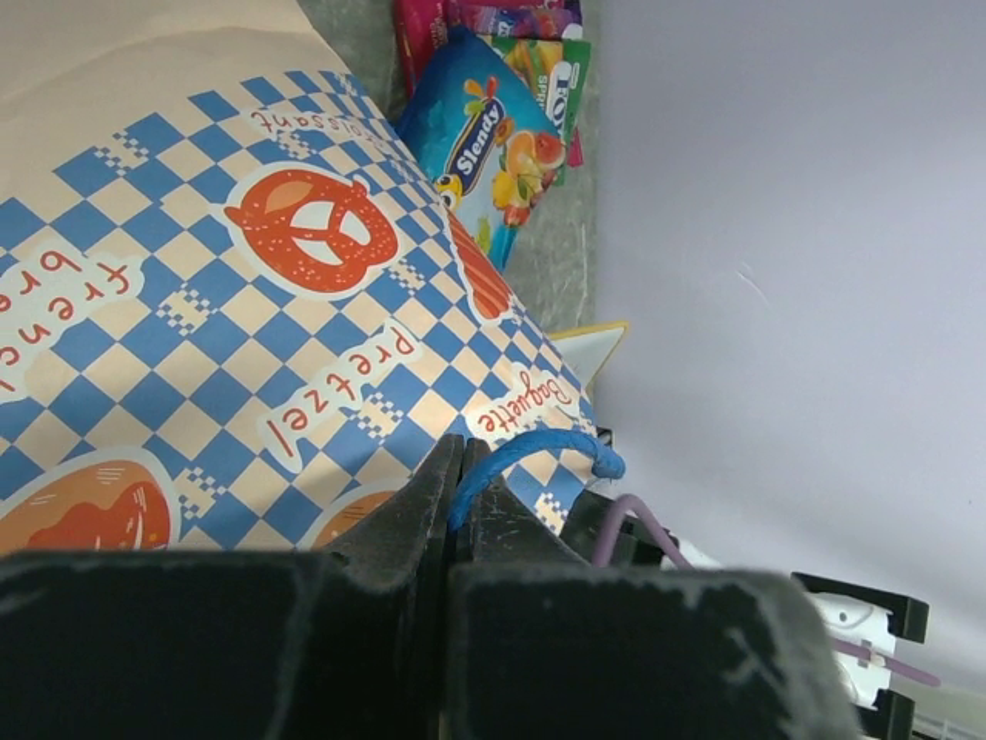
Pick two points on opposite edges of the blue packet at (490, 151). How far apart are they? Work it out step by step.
Physical span ≈ 15.8 cm
Endpoints: (426, 73), (535, 206)
Span in pixels = √((535 − 426)² + (206 − 73)²) = 172 px
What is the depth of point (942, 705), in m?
0.763
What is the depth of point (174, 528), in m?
0.156
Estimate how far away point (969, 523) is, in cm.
70.2
